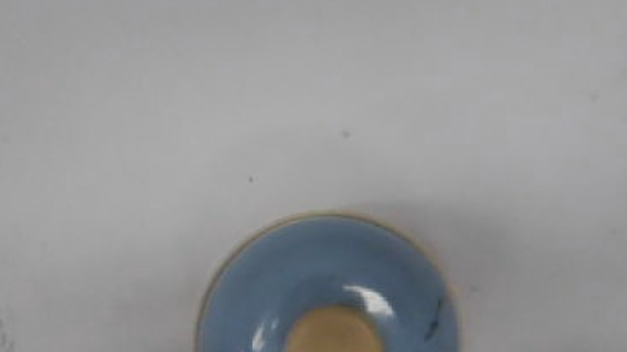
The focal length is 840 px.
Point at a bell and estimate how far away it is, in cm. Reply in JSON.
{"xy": [332, 344], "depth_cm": 16.8}
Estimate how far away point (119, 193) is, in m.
0.205
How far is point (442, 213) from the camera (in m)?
0.211
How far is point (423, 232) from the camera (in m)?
0.210
